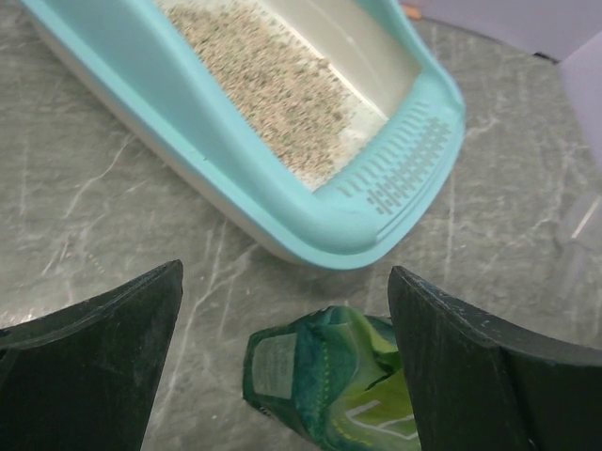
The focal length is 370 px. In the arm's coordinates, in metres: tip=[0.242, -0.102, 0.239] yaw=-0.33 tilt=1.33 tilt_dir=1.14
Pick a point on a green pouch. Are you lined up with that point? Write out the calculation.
Green pouch: at (324, 373)
Going straight down, the gripper lands at: (201, 338)
Gap right in the image ~ 0.061 m
Gap up in the image ~ -0.034 m
Image right, in the arm's axes = (cos(yaw), sin(yaw)) = (cos(-0.33), sin(-0.33)) = (0.946, -0.324)
Image up, in the arm's axes = (-sin(yaw), cos(yaw)) = (0.324, 0.946)
Move = gap right * image right + gap up * image up = 0.061 * (0.946, -0.324) + (-0.034) * (0.324, 0.946) = (0.047, -0.052) m
New position = tip + move = (0.242, -0.102) + (0.047, -0.052) = (0.289, -0.154) m
Length of the move = sqrt(0.047**2 + (-0.052)**2) = 0.070 m
Lined up (within 0.02 m)? 0.070 >= 0.02, so no
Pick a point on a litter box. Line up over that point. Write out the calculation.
Litter box: at (122, 46)
Going straight down, the gripper lands at: (201, 338)
Gap right in the image ~ -0.101 m
Gap up in the image ~ 0.194 m
Image right, in the arm's axes = (cos(yaw), sin(yaw)) = (cos(-0.33), sin(-0.33)) = (0.946, -0.324)
Image up, in the arm's axes = (-sin(yaw), cos(yaw)) = (0.324, 0.946)
Move = gap right * image right + gap up * image up = -0.101 * (0.946, -0.324) + 0.194 * (0.324, 0.946) = (-0.033, 0.216) m
New position = tip + move = (0.242, -0.102) + (-0.033, 0.216) = (0.209, 0.114) m
Length of the move = sqrt((-0.033)**2 + 0.216**2) = 0.219 m
Already lined up (within 0.02 m)? 0.219 >= 0.02, so no
